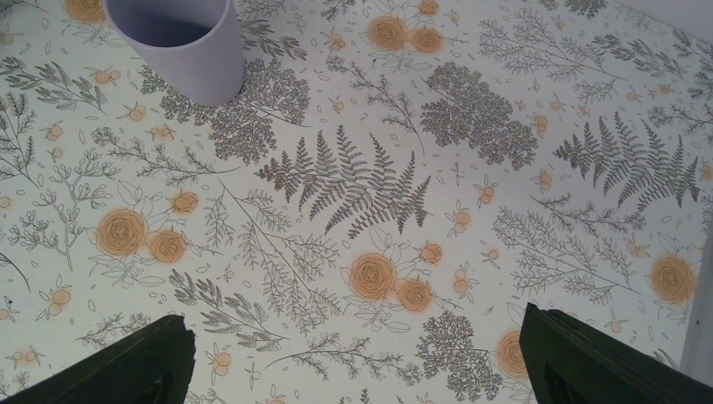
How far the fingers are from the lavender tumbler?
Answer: 309 mm
